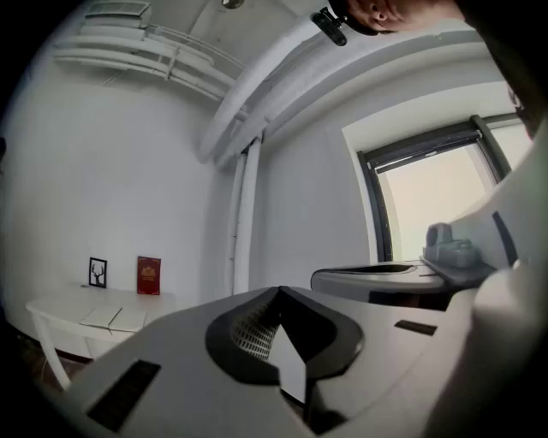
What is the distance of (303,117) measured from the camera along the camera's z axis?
0.755 metres

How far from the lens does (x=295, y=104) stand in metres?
0.691

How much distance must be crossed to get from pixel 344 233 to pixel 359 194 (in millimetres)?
179

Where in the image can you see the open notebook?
(115,319)

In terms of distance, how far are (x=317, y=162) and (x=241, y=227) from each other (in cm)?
59.2

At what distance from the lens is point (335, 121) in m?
0.627

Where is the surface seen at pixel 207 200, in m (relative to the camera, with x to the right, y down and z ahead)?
(-0.631, -0.175, 1.114)

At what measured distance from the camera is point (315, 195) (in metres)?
0.675

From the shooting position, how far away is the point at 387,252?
523 mm

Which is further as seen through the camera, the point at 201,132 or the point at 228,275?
the point at 201,132

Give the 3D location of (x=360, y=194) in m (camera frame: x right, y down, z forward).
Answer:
(0.364, -0.106, 0.489)

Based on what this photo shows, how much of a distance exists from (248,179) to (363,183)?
0.699m

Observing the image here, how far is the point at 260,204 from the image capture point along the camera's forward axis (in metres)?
1.068

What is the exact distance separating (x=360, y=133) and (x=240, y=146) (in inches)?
32.96

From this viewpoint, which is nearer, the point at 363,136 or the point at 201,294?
the point at 363,136

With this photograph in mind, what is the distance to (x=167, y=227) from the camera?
0.846 meters

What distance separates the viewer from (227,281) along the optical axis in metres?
0.786

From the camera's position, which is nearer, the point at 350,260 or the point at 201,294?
the point at 350,260
